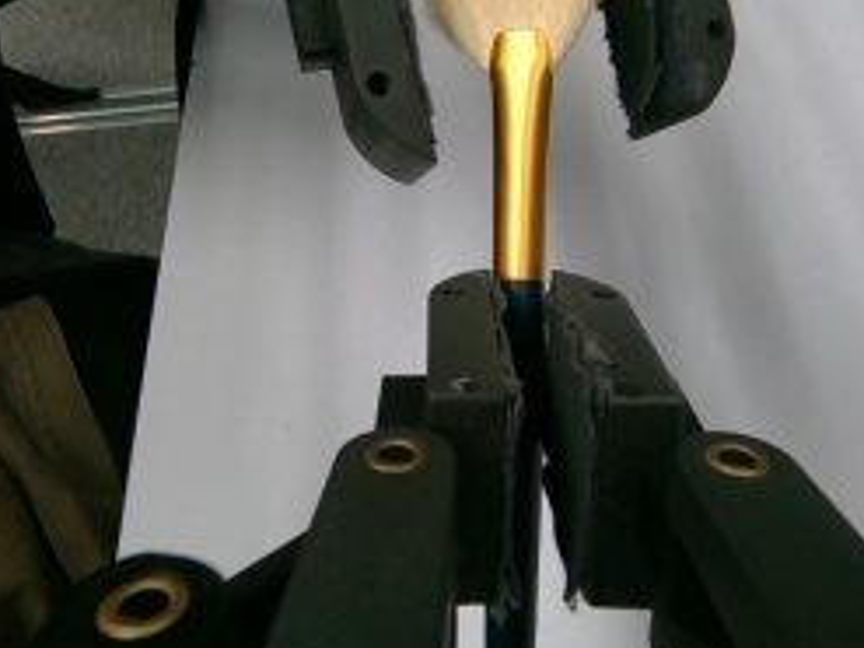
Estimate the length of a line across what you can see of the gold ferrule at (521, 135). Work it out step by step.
Actual span: about 3.0 cm
Opposite edges: (521, 33), (521, 278)
Span in the image = 278 - 33 = 245 px
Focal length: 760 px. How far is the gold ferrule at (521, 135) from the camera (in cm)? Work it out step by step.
Distance from the camera = focal length * actual span / span in the image = 760 * 3.0 / 245 = 9.3 cm
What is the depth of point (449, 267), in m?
0.243
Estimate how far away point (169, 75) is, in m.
1.215
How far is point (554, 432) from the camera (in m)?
0.082
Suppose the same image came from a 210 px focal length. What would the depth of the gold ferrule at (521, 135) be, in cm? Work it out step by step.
Distance from the camera = focal length * actual span / span in the image = 210 * 3.0 / 245 = 2.6 cm
